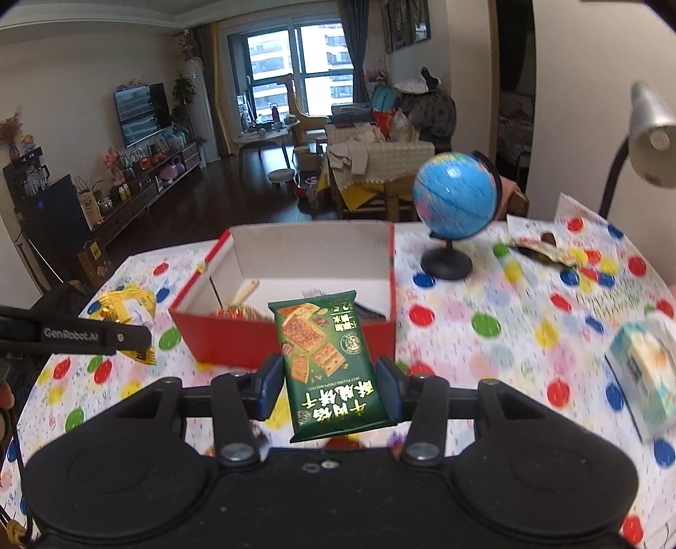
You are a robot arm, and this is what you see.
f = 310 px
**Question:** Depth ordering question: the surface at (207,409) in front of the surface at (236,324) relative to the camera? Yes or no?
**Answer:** Yes

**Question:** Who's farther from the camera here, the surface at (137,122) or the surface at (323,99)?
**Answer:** surface at (323,99)

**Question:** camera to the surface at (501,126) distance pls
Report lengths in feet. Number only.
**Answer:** 9.9

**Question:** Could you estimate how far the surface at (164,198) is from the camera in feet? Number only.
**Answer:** 11.2

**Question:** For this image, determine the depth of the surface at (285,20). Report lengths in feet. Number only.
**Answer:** 11.3

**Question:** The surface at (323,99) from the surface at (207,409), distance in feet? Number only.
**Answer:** 17.1

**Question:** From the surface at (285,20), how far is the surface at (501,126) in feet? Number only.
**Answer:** 11.4

